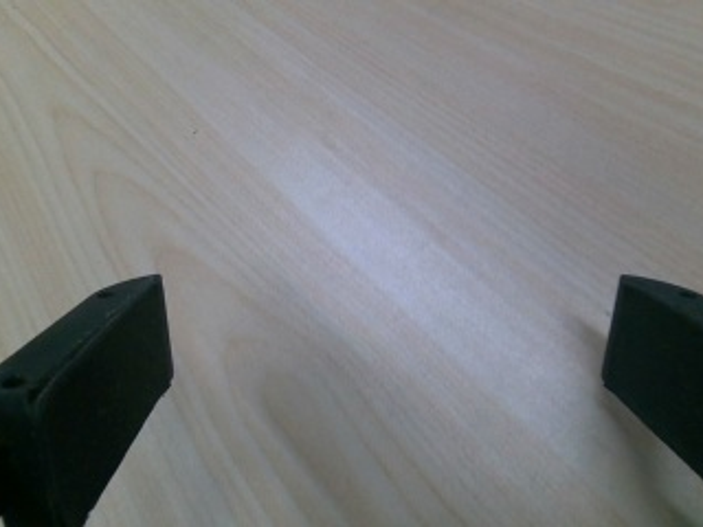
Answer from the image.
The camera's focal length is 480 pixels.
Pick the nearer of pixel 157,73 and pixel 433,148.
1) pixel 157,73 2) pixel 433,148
2
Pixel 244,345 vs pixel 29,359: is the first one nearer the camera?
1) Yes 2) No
2
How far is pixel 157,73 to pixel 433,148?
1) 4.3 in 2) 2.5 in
1
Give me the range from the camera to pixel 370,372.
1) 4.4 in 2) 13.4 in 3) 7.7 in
1
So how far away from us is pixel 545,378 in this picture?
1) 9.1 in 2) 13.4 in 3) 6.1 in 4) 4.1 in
4
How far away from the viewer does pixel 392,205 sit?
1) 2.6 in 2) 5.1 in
2
